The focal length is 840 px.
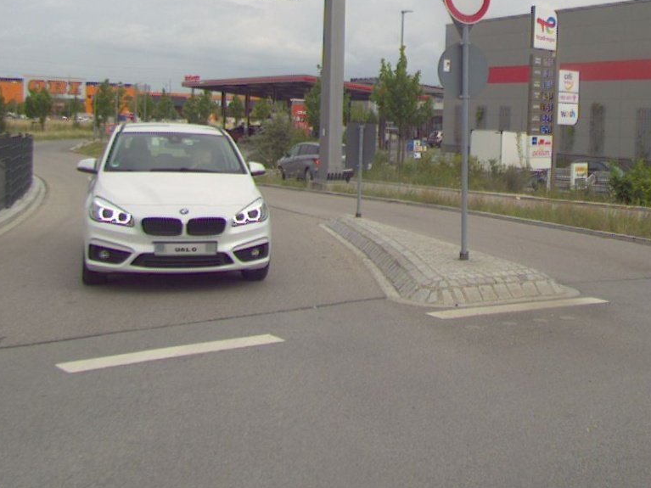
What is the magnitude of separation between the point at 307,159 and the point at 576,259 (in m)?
22.9

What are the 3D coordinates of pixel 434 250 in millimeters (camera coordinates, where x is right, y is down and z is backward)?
(1214, 72, -9215)

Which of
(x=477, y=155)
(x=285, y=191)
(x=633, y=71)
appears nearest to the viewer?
(x=285, y=191)

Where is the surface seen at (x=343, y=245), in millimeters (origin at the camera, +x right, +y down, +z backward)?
(254, 18, -11165)

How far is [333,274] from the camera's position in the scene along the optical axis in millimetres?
8772

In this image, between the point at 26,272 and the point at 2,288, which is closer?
the point at 2,288

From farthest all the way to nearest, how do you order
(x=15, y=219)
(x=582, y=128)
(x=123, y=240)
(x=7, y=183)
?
1. (x=582, y=128)
2. (x=7, y=183)
3. (x=15, y=219)
4. (x=123, y=240)

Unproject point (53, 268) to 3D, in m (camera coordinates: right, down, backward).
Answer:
(-2.77, 0.22, -8.97)

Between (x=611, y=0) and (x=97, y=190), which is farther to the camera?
(x=611, y=0)

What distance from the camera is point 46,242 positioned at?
10857 millimetres

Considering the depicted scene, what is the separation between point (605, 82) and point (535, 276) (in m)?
39.6

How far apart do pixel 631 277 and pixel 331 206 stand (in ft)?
32.2

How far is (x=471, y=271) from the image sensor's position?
8.01m

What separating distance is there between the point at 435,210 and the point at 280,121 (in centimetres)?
2819

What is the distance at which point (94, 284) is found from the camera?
26.6 feet

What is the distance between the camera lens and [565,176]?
27.3 meters

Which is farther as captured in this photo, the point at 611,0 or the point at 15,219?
the point at 611,0

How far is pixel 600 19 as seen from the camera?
146 feet

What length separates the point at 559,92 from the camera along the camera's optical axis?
28505mm

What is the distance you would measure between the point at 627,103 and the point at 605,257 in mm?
35802

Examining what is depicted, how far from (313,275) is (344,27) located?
18.6 meters

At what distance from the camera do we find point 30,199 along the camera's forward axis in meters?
16.9

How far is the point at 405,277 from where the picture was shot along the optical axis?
833 cm
